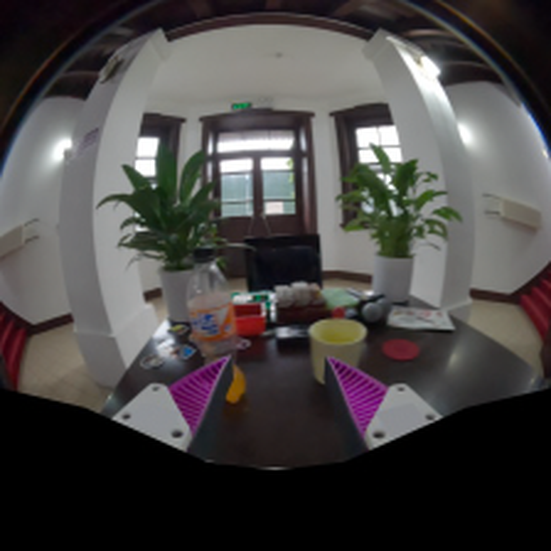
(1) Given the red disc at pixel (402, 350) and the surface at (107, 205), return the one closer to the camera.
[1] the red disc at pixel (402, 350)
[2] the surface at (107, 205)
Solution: 1
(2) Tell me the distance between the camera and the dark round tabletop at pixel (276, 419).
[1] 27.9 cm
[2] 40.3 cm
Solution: 1
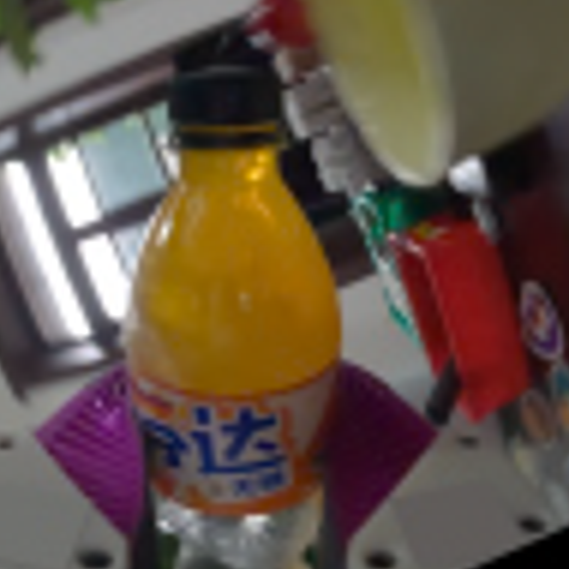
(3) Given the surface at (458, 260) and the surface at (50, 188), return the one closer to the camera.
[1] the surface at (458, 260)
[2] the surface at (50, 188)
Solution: 1
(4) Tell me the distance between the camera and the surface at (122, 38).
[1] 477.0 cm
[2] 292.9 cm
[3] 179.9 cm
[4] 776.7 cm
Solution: 2
